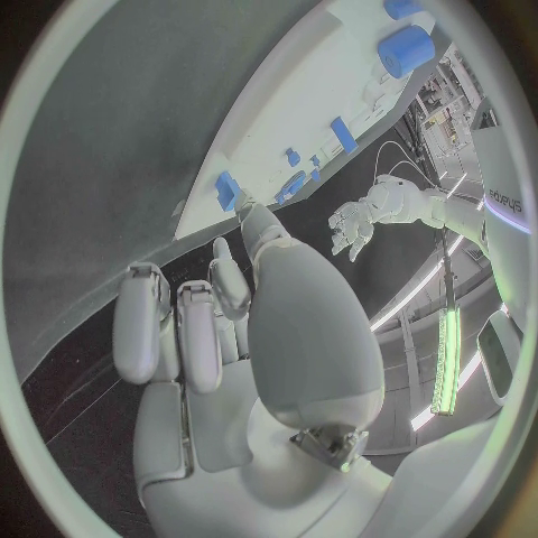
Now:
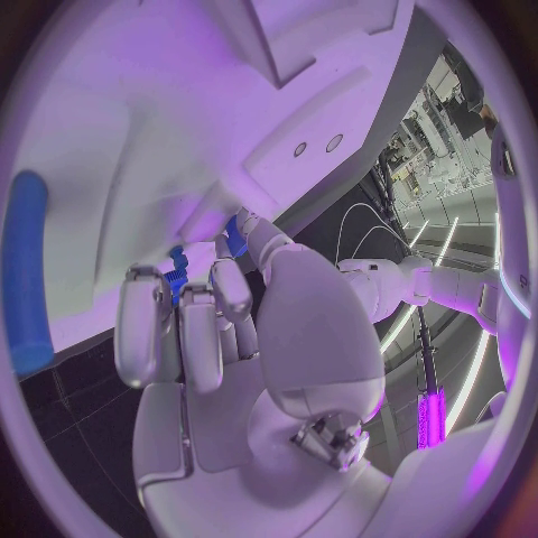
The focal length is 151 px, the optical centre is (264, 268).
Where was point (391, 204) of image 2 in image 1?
[422, 146]
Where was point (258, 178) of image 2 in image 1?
[350, 128]
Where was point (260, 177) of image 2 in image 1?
[351, 128]
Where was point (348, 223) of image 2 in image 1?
[384, 159]
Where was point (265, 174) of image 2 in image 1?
[352, 126]
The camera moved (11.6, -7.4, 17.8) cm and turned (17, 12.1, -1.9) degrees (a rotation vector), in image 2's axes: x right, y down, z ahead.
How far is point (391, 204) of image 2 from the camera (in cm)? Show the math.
Match in image 1: (422, 146)
Lens distortion: too large to triangulate
Depth by eye ≈ 49.4 cm
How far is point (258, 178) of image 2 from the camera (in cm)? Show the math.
Match in image 1: (350, 128)
Lens distortion: too large to triangulate
Depth by eye ≈ 10.6 cm
